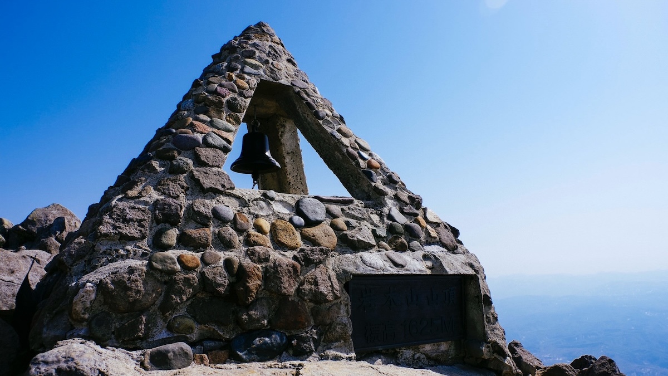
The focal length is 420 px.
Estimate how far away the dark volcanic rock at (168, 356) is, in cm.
245.1
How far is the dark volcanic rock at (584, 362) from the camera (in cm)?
513.3
